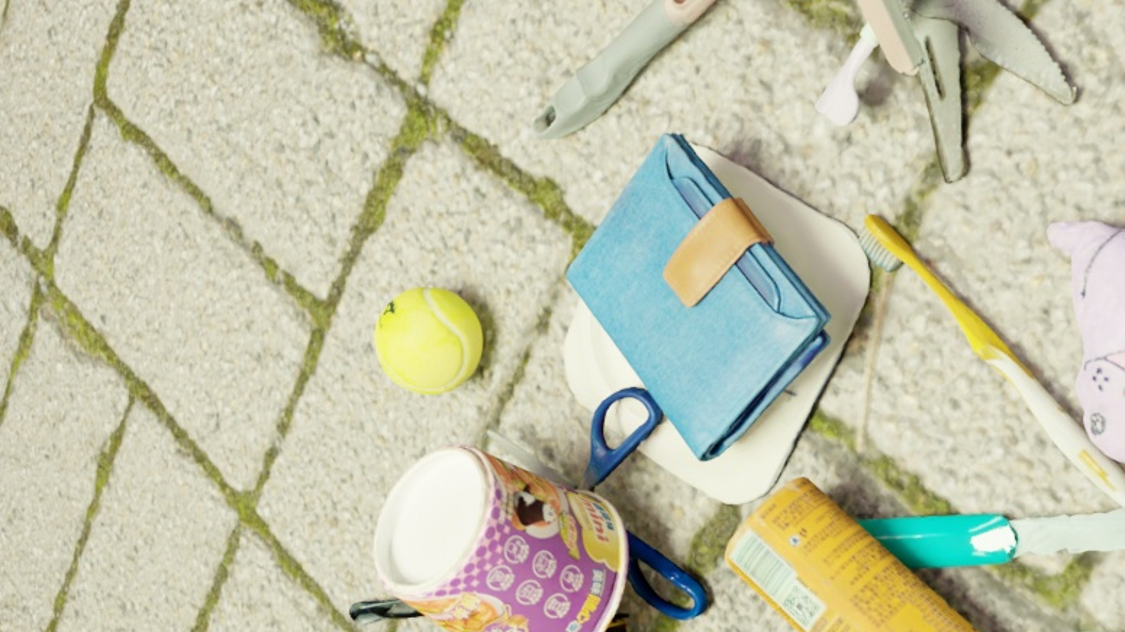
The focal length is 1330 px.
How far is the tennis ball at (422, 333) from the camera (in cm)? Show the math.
Opposite edges: (373, 340), (484, 340)
True span across the view ≈ 6.7 cm
Span in pixels = 484 − 373 = 111 px
Distance from the camera = focal length × true span ÷ span in pixels = 1330 × 6.7 ÷ 111 = 80.3 cm
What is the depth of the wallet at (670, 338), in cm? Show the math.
Opposite edges: (612, 205), (774, 402)
True span across the view ≈ 12.6 cm
Span in pixels = √((774 − 612)² + (402 − 205)²) = 255 px
Distance from the camera = focal length × true span ÷ span in pixels = 1330 × 12.6 ÷ 255 = 65.7 cm
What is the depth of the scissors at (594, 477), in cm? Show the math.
Opposite edges: (512, 439), (680, 619)
True span across the view ≈ 13.8 cm
Span in pixels = √((680 − 512)² + (619 − 439)²) = 246 px
Distance from the camera = focal length × true span ÷ span in pixels = 1330 × 13.8 ÷ 246 = 74.6 cm
